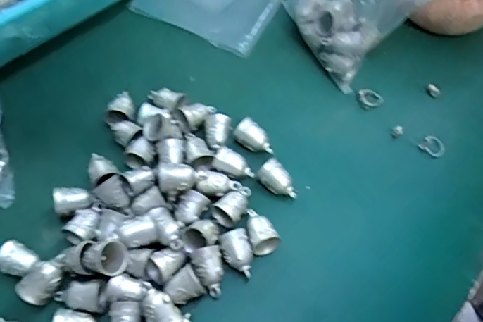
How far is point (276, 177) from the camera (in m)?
0.379
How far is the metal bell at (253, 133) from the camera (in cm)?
40.8
